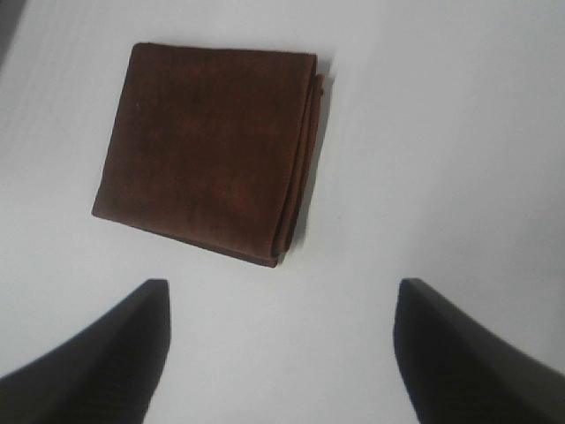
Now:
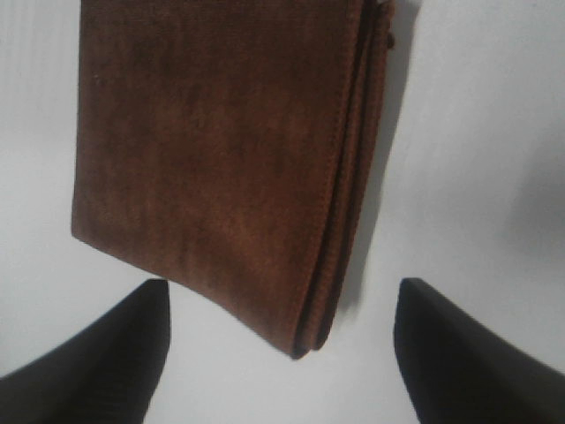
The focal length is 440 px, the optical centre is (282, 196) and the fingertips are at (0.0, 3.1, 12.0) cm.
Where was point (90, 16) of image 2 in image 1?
[140, 71]
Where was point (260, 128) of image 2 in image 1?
[252, 132]
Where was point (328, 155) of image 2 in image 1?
[291, 145]
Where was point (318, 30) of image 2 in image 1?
[288, 80]
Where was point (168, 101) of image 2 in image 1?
[190, 118]
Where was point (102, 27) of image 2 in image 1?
[148, 77]
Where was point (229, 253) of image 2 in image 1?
[226, 207]
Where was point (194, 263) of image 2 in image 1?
[200, 217]
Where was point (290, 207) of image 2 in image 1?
[268, 175]
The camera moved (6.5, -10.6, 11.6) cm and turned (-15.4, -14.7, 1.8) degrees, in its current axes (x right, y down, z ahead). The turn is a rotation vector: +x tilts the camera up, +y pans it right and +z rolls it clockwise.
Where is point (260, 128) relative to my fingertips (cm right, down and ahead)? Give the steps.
Same point in image 1: (252, 132)
Lens distortion: small
Without the rotation = (252, 132) rotated by (15.4, 14.7, -1.8) degrees = (365, 0)
Disparity in y = 0 - 128 = -128 px
Pixels from centre = 0 - 196 = -196 px
Depth = (focal length · move down - pixels from centre · move ahead) / disparity = (440 · (-10.6) - (-196) · 11.6) / (-128) = (-4664 - (-2273.6)) / (-128) = -2390.4 / (-128) = 18.7 cm
Right of the camera = (x - centre x) · depth / focal length = (260 - 282) · 18.7 / 440 = -0.9 cm
Down from the camera = (y - centre y) · depth / focal length = (128 - 196) · 18.7 / 440 = -2.9 cm
Offset = (right, down, depth) - fingertips = (-0.9, -2.9, 18.7) - (0.0, 3.1, 12.0) = (-0.9, -6.0, 6.7) cm
Between the fingers? no
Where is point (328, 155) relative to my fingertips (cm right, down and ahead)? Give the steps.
Same point in image 1: (291, 145)
Lens distortion: small
Without the rotation = (291, 145) rotated by (15.4, 14.7, -1.8) degrees = (409, 10)
Disparity in y = 10 - 155 = -145 px
Pixels from centre = 10 - 196 = -186 px
Depth = (focal length · move down - pixels from centre · move ahead) / disparity = (440 · (-10.6) - (-186) · 11.6) / (-145) = (-4664 - (-2157.6)) / (-145) = -2506.4 / (-145) = 17.3 cm
Right of the camera = (x - centre x) · depth / focal length = (328 - 282) · 17.3 / 440 = 1.8 cm
Down from the camera = (y - centre y) · depth / focal length = (155 - 196) · 17.3 / 440 = -1.6 cm
Offset = (right, down, depth) - fingertips = (1.8, -1.6, 17.3) - (0.0, 3.1, 12.0) = (1.8, -4.7, 5.3) cm
Between the fingers? no
